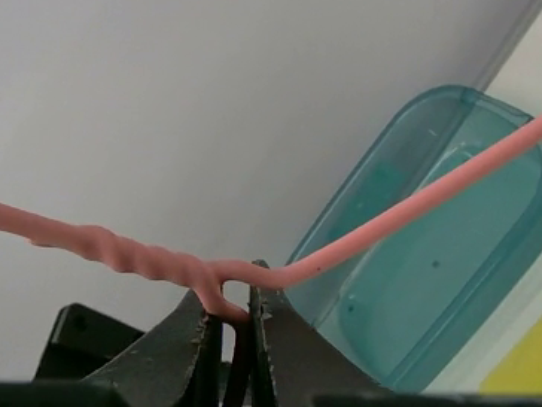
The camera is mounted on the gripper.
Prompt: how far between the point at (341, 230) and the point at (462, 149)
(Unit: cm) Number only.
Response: 18.1

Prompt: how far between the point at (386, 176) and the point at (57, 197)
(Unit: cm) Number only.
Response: 40.2

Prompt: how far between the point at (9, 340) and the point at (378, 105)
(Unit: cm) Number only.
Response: 56.0

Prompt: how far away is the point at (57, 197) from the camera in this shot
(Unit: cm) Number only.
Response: 66.2

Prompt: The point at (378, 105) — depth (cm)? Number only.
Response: 77.4

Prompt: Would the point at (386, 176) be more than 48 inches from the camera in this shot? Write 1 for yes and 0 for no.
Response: 0

